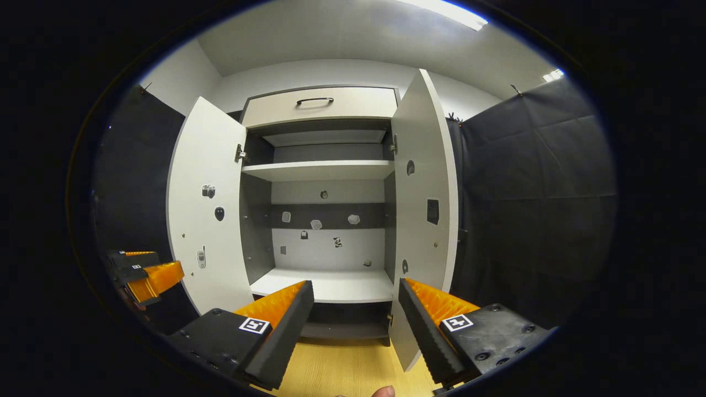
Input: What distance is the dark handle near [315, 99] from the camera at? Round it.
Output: 39 cm
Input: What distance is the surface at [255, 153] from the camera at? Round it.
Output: 48 cm
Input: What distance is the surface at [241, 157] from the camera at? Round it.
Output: 39 cm
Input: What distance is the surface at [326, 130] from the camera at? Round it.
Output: 50 cm
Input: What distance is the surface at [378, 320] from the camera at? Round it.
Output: 49 cm
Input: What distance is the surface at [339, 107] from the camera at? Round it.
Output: 40 cm
